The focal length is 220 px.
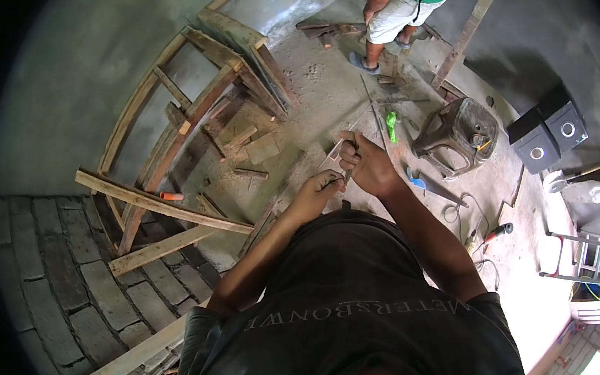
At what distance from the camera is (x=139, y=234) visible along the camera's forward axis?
1119 millimetres

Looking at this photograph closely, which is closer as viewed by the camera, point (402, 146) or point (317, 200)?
point (317, 200)

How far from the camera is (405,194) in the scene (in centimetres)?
35.9

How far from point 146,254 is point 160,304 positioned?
0.291 m

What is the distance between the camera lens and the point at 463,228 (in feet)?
3.783

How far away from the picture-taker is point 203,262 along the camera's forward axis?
1.437 m

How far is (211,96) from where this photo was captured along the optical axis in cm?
78.5

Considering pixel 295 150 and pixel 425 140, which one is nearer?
pixel 425 140

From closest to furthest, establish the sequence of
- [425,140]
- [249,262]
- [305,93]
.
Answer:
[249,262] < [425,140] < [305,93]

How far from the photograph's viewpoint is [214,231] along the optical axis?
4.862 ft

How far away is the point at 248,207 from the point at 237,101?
31.92 inches

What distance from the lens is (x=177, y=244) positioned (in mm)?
1153

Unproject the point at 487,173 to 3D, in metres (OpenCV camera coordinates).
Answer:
(1.319, -0.114, 1.114)

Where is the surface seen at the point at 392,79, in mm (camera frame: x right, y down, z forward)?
(620, -758, 1278)

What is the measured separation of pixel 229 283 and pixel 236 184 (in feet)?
3.910

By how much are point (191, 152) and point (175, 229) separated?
23.88 inches

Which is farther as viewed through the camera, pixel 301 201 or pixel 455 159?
pixel 455 159

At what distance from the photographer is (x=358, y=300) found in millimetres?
236

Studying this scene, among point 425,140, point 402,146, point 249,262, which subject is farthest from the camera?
point 402,146

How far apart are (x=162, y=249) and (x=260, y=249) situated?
3.344 feet

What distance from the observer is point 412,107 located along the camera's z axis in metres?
1.291

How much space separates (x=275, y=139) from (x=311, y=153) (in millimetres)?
266

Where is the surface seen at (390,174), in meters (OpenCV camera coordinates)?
(0.160, -0.025, 0.365)
